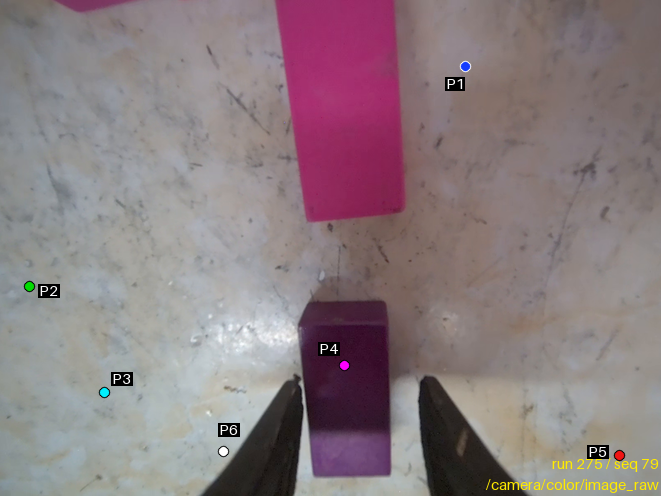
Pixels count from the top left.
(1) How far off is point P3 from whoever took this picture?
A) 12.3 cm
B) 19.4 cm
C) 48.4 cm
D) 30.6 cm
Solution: A
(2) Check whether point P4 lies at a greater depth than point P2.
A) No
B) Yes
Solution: A
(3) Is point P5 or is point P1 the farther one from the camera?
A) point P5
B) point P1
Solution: A
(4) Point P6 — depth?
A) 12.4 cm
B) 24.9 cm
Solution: A
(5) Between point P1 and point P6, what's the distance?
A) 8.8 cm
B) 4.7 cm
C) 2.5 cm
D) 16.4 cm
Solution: D
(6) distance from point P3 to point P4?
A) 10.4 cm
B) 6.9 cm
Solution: A
